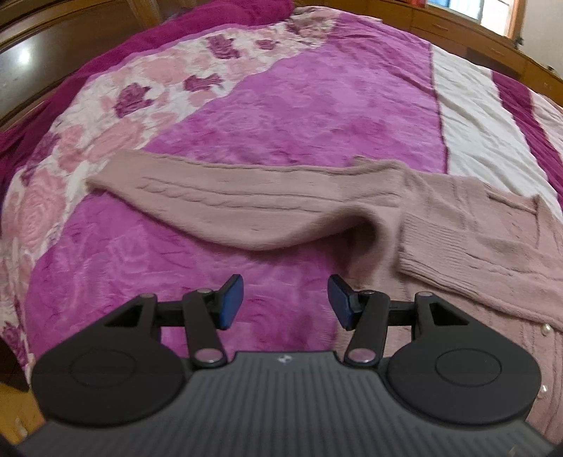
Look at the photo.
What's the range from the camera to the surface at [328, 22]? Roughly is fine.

Around 92 cm.

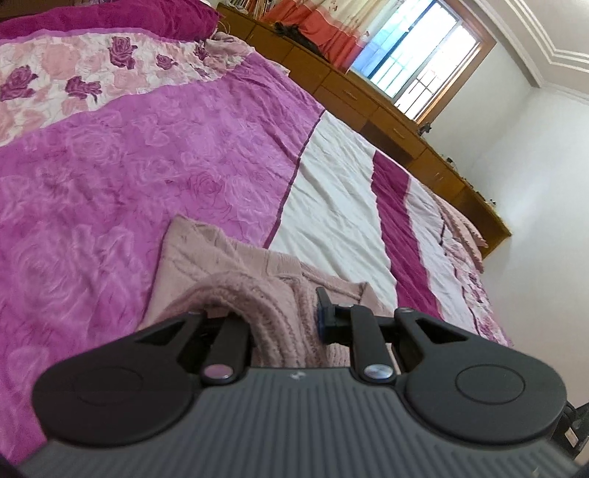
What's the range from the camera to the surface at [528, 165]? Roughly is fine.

Around 205 cm.

